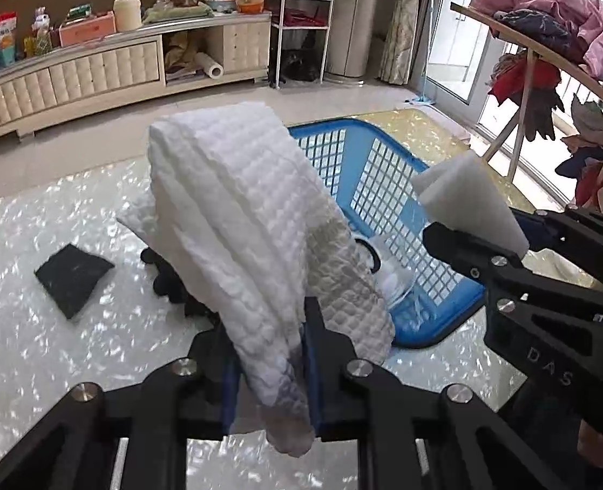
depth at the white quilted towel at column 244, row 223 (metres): 0.098
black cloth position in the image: column 74, row 279
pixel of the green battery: not in view
